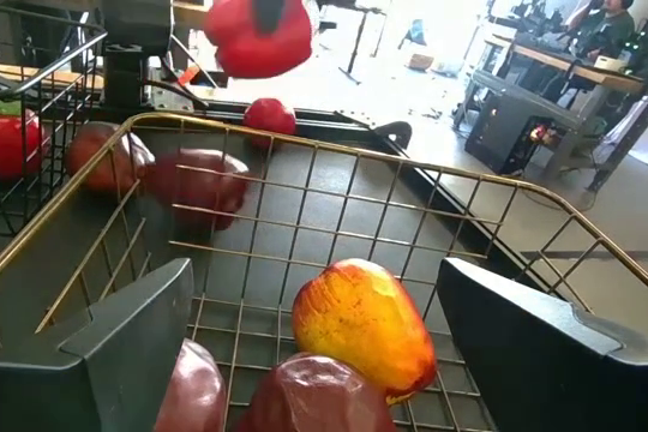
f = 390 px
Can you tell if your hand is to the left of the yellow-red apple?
yep
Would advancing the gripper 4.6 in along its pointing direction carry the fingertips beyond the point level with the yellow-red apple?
yep
